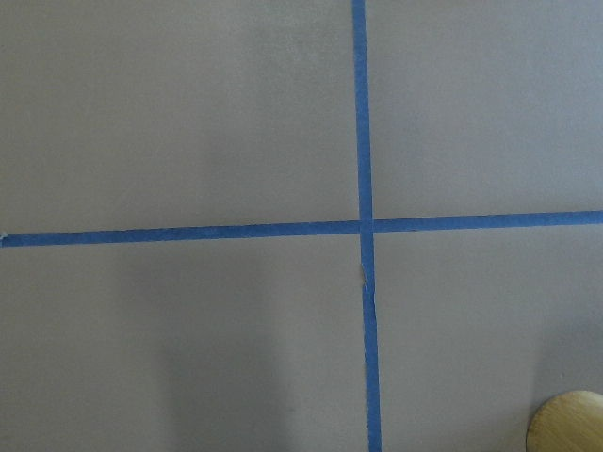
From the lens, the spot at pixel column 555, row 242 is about 334 millimeters away.
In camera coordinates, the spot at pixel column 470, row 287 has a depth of 335 millimeters.
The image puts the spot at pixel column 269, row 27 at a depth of 343 millimeters.
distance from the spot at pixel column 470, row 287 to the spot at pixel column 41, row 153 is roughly 351 millimeters
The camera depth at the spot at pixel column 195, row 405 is 337 millimeters.
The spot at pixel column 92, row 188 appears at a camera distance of 342 millimeters.
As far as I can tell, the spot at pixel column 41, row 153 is 343 millimeters from the camera.
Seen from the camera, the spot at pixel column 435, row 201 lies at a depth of 337 millimeters.
